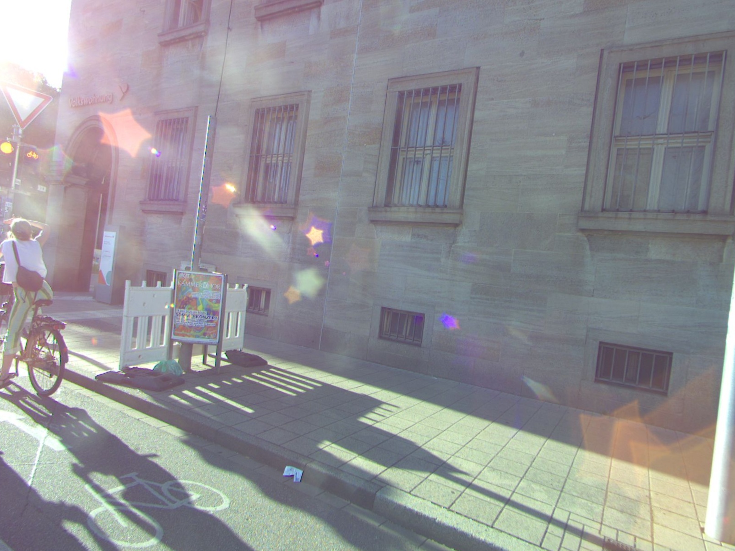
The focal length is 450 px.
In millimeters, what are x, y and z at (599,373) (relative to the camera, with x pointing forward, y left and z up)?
(6197, -3158, -1281)

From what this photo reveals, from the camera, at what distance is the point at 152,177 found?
11.3 metres

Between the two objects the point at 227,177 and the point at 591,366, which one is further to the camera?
the point at 227,177

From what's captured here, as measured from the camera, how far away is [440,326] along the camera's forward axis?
23.6 ft

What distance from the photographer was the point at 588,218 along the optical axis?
6147 millimetres

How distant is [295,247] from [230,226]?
1.90 m

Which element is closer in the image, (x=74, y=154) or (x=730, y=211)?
(x=730, y=211)

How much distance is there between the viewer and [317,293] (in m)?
8.48

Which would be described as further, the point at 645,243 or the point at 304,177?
the point at 304,177

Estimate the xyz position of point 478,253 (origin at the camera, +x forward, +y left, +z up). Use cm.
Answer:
(699, -170, 33)

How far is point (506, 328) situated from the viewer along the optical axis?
6.71m

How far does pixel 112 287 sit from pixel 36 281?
721 centimetres

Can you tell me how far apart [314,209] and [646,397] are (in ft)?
19.8

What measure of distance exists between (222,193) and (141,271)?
3.24m

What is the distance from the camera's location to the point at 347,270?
818 centimetres

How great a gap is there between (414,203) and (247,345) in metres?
3.82

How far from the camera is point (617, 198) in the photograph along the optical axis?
637 centimetres

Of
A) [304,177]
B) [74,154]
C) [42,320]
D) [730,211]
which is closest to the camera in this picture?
[42,320]

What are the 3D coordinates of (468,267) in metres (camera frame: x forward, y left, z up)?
(7.07, -1.57, 0.12)

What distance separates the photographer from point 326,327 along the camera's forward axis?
833cm

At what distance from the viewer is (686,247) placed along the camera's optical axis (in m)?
5.70

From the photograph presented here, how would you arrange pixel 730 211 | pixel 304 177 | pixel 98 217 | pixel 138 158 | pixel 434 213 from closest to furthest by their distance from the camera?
pixel 730 211, pixel 434 213, pixel 304 177, pixel 138 158, pixel 98 217

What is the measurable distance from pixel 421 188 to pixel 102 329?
6389 mm
